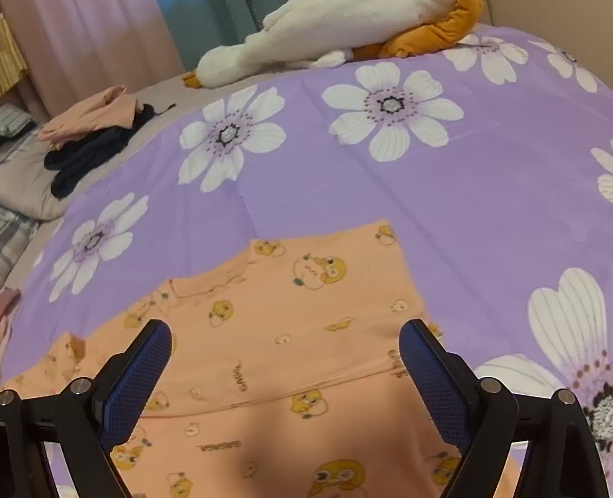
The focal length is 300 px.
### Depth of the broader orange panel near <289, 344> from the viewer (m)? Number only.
0.23

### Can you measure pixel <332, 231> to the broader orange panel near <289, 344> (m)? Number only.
0.14

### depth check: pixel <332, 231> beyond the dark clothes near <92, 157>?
no

